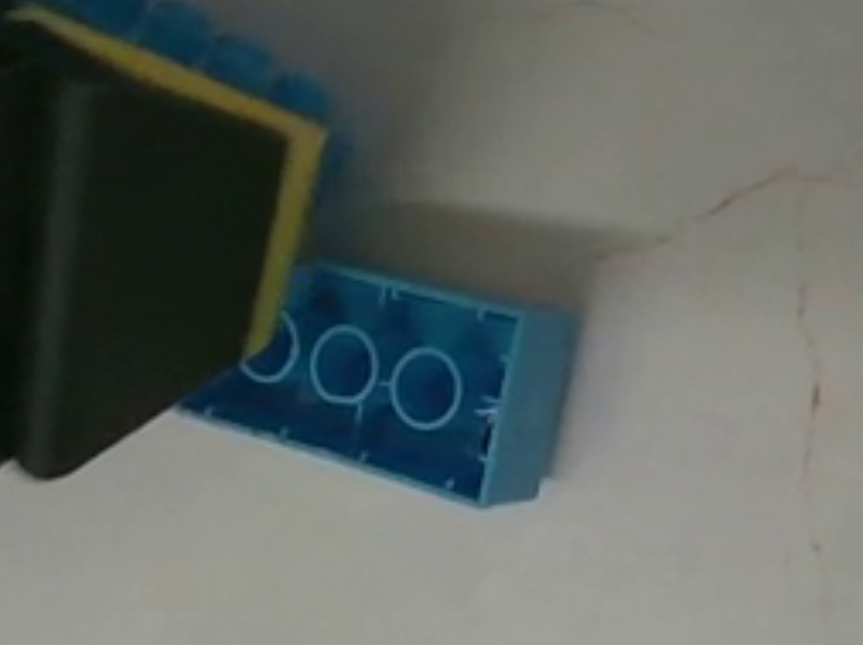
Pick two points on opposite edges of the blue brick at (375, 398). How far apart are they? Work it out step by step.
Actual span ≈ 3.0 cm
Opposite edges: (362, 464), (399, 280)
Span in pixels = √((399 − 362)² + (464 − 280)²) = 188 px
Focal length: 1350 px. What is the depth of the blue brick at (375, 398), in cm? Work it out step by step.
Distance = focal length × actual span ÷ span in pixels = 1350 × 3.0 ÷ 188 = 21.5 cm
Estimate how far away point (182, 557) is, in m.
0.262
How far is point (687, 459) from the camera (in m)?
0.218
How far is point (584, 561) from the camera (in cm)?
22.7
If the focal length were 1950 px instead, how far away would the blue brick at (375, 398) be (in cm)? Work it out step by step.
Distance = focal length × actual span ÷ span in pixels = 1950 × 3.0 ÷ 188 = 31.1 cm
